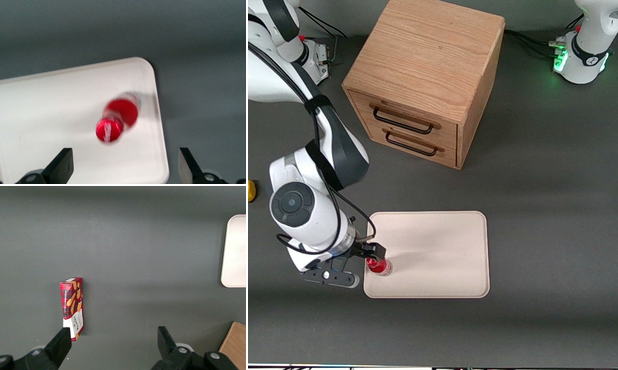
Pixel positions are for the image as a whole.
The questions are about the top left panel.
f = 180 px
**Let me check the distance from the tray at <39, 112> to the point at <97, 141>.
A) 7 cm B) 14 cm**
B

**Depth to the point at <71, 135>, please.
A) 77 cm B) 155 cm C) 19 cm D) 39 cm**
D

**distance from camera to the point at <218, 25>?
A) 33 cm B) 21 cm**
A

**what is distance between the point at <27, 72> and the point at <218, 25>
A) 72 cm B) 40 cm**
B

**Tell me the distance from the viewpoint to the tray at <39, 112>.
A) 63 cm B) 39 cm**
B

**What is the depth value of the point at <53, 147>?
A) 94 cm B) 61 cm C) 39 cm**
C

